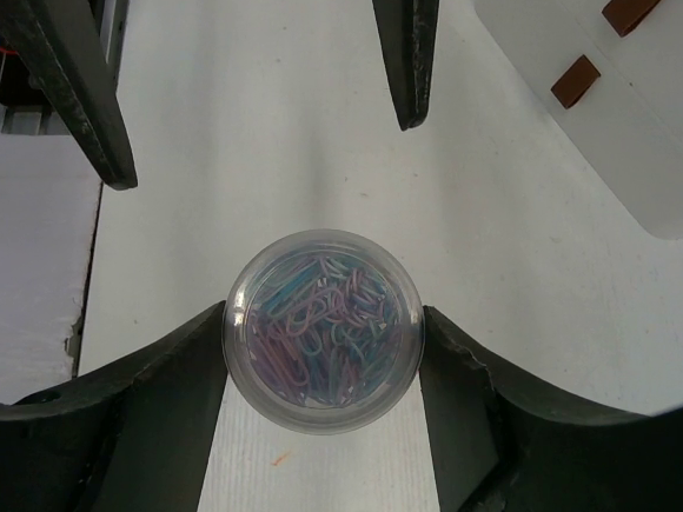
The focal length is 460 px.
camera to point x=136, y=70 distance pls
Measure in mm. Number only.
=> 394
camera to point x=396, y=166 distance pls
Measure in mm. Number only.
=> 370
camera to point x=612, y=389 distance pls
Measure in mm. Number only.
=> 321
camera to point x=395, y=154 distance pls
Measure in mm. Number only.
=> 373
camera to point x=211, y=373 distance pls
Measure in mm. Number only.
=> 123
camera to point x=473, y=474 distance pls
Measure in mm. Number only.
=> 87
